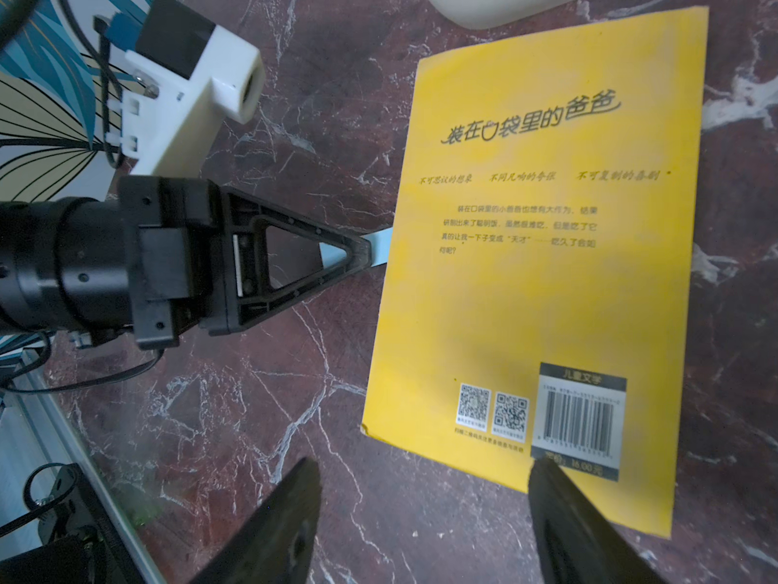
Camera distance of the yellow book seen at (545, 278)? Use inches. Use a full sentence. The distance from the camera to the yellow book seen at (545, 278) is 6.0 inches.
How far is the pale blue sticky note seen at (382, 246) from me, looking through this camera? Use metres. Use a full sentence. The camera is separated from the pale blue sticky note seen at (382, 246) by 0.206 metres.
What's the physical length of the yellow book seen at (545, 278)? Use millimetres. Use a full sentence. A ruler laid along the yellow book seen at (545, 278) would read about 209 millimetres.
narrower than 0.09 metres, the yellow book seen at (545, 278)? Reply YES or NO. NO
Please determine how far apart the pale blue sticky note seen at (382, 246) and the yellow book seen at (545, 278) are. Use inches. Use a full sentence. A straight line from the pale blue sticky note seen at (382, 246) to the yellow book seen at (545, 278) would be 3.9 inches long.
